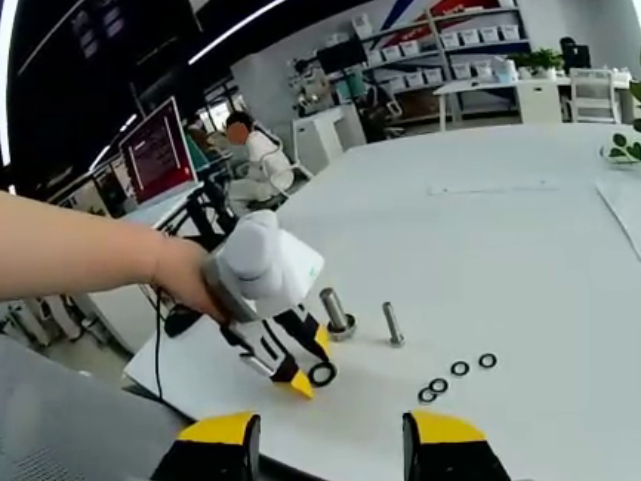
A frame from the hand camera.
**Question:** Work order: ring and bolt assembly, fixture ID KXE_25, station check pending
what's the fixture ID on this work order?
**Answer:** The fixture ID is KXE_25.

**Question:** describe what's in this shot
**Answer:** A hand holds a white gripper with yellow-tipped fingers by a dark ring on a white table, with upright metal bolts and more rings nearby and an office-like workspace behind.

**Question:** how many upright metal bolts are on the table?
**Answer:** There are two upright metal bolts on the table.

**Question:** How far is the large stud at column 338, row 313 from me, looking through this camera?
**Answer:** 36.3cm

**Question:** Could you figure out which of point column 453, row 255 and the washer at column 323, row 373 is farther away?
**Answer:** Point column 453, row 255

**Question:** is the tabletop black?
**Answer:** No, the tabletop is white.

